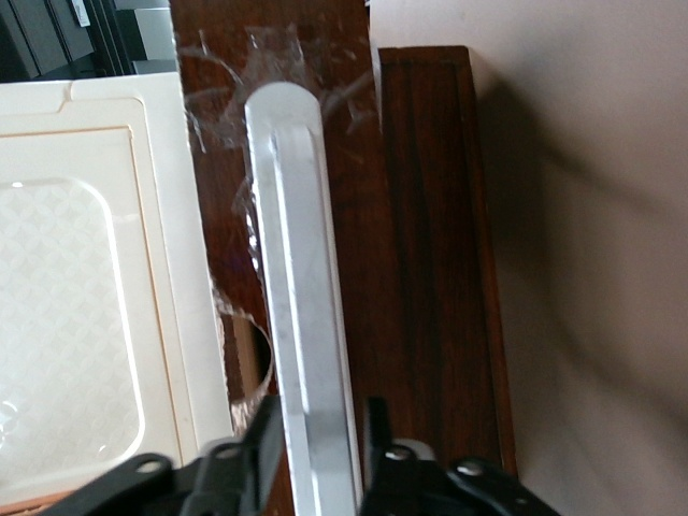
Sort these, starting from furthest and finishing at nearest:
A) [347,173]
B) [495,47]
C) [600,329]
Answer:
[495,47] → [600,329] → [347,173]

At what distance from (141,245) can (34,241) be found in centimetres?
6.8

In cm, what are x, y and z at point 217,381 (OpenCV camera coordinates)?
(-9.5, 8.6, 30.6)

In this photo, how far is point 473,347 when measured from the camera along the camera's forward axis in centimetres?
32.4

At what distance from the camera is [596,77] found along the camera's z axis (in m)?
0.203

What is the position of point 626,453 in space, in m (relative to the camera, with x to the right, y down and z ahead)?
(0.149, 0.101, 0.221)

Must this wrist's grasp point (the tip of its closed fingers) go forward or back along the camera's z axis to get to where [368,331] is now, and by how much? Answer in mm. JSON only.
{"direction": "forward", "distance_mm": 33}

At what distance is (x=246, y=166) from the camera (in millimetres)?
165

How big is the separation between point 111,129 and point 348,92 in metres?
0.196

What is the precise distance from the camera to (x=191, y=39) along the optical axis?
0.548ft

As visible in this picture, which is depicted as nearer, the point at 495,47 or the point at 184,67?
the point at 184,67

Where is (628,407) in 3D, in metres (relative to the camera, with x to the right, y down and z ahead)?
(0.146, 0.075, 0.214)

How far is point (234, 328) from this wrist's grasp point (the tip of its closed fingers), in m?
0.053

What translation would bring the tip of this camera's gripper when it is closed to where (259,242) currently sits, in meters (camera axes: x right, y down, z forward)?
(-0.023, -0.061, 0.002)

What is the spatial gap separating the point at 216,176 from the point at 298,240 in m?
0.056

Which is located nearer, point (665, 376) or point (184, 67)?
point (184, 67)

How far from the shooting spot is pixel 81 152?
11.10 inches

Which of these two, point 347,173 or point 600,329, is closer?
point 347,173

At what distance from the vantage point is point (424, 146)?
310 mm

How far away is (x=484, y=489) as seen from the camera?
0.099 m

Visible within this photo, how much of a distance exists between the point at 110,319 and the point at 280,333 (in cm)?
20.6

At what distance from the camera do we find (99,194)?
11.25 inches

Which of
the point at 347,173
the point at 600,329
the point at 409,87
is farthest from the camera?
the point at 409,87

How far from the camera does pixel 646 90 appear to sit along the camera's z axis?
178mm

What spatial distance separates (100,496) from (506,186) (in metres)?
0.282

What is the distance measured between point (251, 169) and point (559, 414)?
0.818 ft

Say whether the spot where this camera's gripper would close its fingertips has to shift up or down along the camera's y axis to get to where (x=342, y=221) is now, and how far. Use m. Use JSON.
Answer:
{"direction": "up", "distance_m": 0.071}
